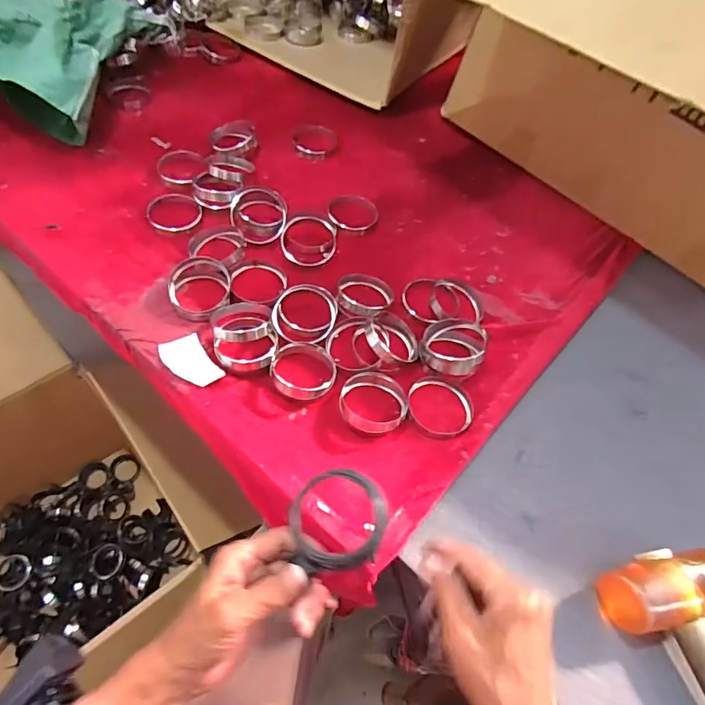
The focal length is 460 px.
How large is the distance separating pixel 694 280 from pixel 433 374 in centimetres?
43.7

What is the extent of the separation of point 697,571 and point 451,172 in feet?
1.99

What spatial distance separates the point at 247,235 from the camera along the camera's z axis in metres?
0.62

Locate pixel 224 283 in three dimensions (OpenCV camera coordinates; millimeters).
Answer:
(-160, -83, 569)

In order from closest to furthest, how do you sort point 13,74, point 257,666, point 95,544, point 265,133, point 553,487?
point 257,666 → point 553,487 → point 13,74 → point 265,133 → point 95,544

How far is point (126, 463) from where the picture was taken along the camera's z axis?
3.639 feet

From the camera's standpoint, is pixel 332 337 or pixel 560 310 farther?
pixel 560 310

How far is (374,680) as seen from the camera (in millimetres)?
941

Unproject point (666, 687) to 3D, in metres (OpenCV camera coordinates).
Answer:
(0.283, 0.305, 0.424)

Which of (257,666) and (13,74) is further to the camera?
(13,74)

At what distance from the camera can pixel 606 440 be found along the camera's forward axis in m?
0.55

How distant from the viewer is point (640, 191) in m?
0.69

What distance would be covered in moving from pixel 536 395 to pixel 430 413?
0.445 ft

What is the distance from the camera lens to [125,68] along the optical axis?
2.639 feet

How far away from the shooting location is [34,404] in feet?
2.96

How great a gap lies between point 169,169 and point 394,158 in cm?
34.6

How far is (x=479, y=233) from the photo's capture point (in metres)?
0.70

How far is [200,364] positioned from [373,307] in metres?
0.22

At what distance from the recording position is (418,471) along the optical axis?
475mm

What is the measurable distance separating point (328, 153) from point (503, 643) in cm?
69.2

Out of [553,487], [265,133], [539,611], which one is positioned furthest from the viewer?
[265,133]

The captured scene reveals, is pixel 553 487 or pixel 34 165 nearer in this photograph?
pixel 553 487

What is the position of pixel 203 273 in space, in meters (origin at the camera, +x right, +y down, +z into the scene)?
(-0.186, -0.096, 0.569)
